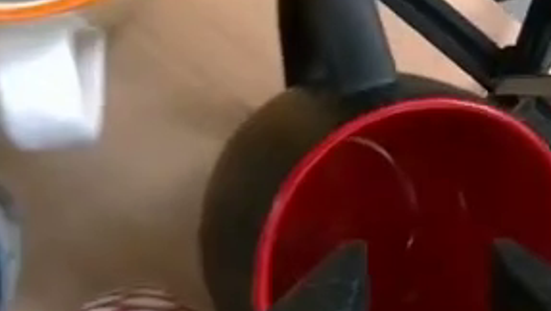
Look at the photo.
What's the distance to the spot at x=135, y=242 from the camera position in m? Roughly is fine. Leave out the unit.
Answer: 0.24
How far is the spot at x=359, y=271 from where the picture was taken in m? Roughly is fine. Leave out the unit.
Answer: 0.09
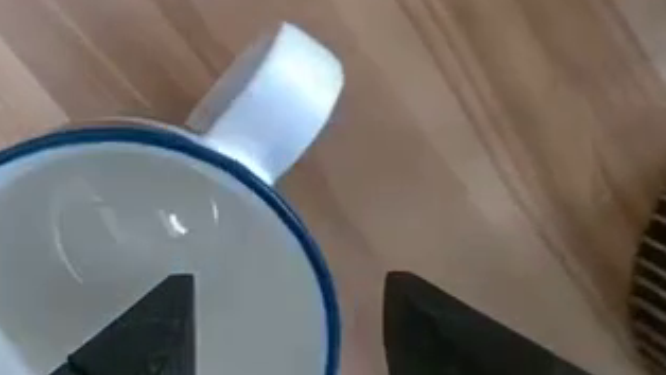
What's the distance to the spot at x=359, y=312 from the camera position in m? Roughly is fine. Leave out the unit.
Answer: 0.25
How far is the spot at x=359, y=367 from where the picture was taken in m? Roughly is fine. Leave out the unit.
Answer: 0.25
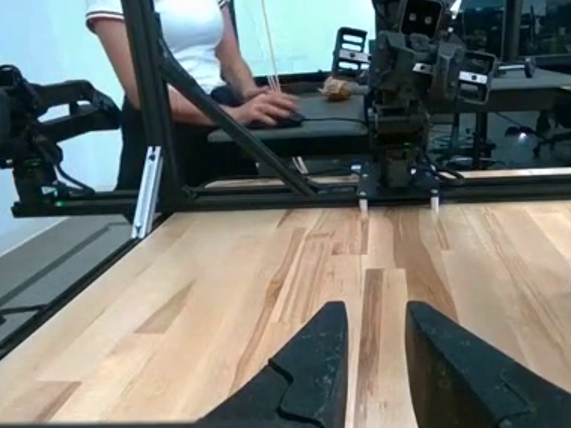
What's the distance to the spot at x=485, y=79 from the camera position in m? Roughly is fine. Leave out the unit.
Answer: 0.55
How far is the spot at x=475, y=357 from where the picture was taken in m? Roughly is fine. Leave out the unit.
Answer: 0.07
